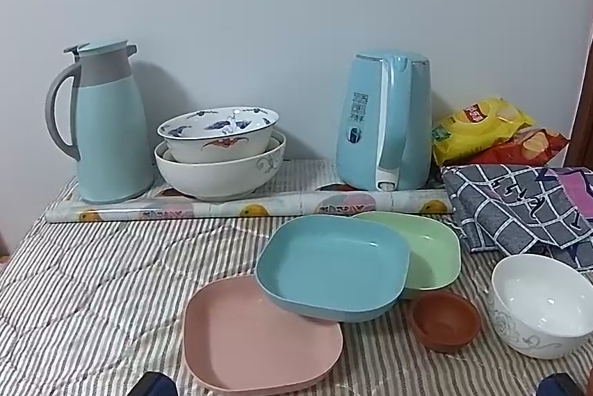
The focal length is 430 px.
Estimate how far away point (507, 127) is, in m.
0.632
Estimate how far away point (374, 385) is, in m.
0.366
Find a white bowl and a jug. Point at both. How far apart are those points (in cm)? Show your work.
White bowl: pixel (548, 309), depth: about 42.7 cm
Jug: pixel (382, 152), depth: about 54.4 cm
Gap in the image plane: about 25.8 cm
Depth gap = 54.4 - 42.7 = 11.7 cm
Distance = sqrt(gap in the image plane^2 + depth gap^2) = sqrt(25.8^2 + 11.7^2) = 28.3 cm
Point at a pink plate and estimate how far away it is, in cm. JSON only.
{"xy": [247, 346], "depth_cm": 38.7}
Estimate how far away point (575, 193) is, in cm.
57.1
